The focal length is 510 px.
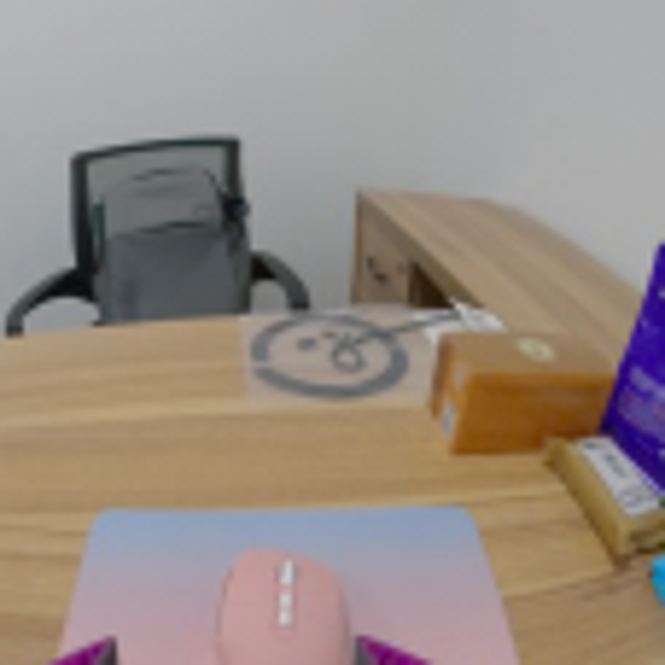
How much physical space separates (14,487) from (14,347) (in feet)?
0.833

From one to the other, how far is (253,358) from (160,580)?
267 millimetres

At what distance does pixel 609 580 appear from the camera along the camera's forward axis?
285 millimetres

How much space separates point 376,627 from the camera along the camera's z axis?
24.7 centimetres

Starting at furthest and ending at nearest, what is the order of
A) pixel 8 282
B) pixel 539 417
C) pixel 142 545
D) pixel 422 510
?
pixel 8 282 → pixel 539 417 → pixel 422 510 → pixel 142 545

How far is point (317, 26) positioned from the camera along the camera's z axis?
55.92 inches

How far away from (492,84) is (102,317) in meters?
1.325

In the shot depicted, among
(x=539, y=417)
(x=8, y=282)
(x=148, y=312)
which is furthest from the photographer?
(x=8, y=282)

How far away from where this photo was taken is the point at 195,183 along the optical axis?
3.577 feet

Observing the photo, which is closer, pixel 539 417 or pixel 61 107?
pixel 539 417

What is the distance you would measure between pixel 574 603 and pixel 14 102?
178.3 centimetres

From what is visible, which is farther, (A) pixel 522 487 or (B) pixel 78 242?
(B) pixel 78 242

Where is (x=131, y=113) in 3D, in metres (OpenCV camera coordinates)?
(-0.575, -0.720, 1.415)

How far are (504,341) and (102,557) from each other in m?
0.342

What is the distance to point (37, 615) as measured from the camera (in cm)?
22.4

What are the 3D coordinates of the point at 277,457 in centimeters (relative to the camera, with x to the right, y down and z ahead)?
(-4.0, 9.3, 37.2)

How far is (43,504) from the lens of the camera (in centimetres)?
30.3

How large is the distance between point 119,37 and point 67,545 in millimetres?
1554

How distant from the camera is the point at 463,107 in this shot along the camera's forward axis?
1.604 meters

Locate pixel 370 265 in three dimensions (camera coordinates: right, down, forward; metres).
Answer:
(0.095, -0.164, 1.226)

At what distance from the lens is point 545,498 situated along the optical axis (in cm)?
35.3

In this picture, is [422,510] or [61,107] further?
[61,107]

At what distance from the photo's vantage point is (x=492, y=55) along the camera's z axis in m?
1.351
